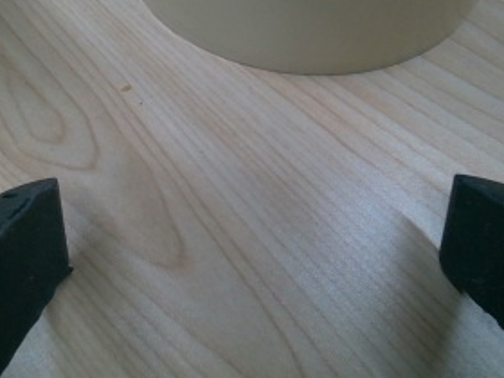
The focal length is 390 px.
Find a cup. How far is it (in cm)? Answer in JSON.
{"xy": [299, 9], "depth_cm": 10.2}
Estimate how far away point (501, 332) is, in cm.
8.9
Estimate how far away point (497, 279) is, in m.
0.07
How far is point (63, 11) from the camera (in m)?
0.14
